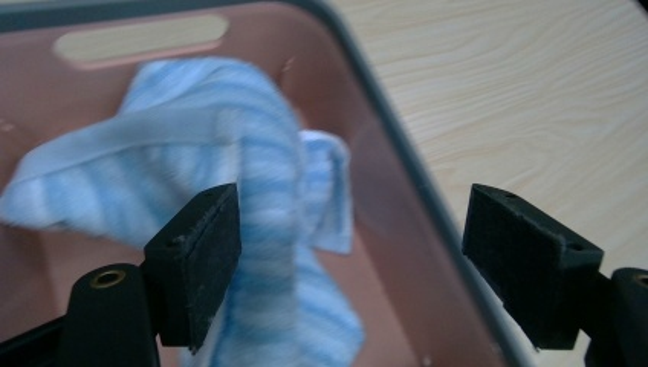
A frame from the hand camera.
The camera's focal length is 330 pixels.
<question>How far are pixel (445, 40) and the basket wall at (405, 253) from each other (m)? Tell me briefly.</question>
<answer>Straight line: 0.234 m.</answer>
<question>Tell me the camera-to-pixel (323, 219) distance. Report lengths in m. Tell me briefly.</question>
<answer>I'd say 0.224 m.</answer>
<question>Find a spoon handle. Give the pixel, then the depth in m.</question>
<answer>No spoon handle in view, so I can't say.</answer>
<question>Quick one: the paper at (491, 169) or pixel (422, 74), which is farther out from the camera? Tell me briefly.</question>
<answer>I don't see any paper in this image.</answer>
